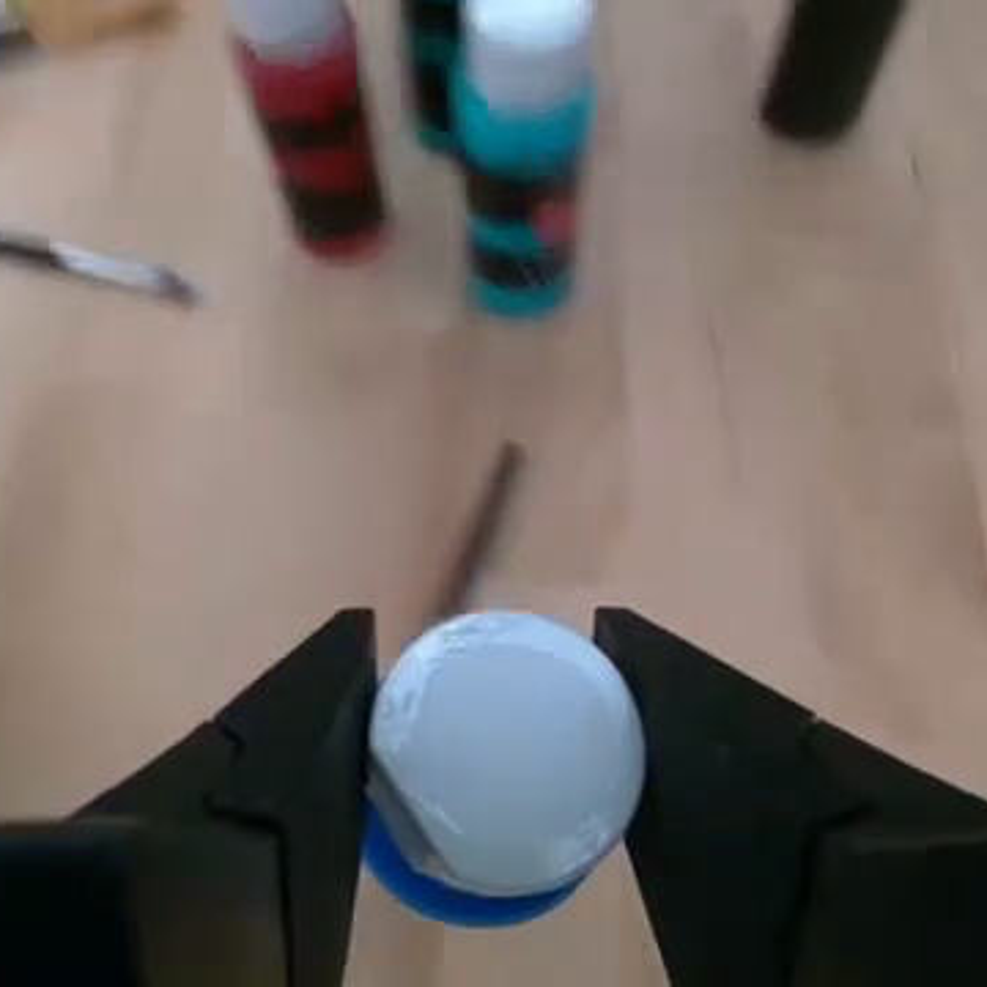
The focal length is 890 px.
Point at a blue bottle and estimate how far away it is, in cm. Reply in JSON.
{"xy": [497, 777], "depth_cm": 8.5}
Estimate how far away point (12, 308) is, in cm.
30.0
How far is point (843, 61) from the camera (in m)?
0.26
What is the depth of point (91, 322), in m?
0.29
